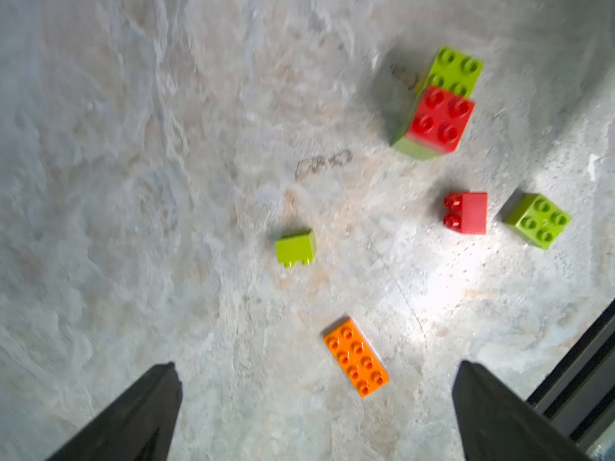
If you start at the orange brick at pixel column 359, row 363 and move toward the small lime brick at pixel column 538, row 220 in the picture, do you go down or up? Up
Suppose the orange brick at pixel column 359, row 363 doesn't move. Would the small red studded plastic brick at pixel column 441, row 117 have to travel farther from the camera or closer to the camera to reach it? Farther
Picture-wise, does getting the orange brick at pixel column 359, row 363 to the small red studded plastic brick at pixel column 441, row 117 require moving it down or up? Up
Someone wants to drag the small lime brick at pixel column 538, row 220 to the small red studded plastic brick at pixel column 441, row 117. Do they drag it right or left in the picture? Left
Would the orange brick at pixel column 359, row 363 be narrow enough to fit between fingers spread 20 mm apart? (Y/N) N
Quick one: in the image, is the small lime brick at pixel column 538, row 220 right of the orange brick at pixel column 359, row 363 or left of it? Right
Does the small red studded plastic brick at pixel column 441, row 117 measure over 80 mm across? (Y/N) N
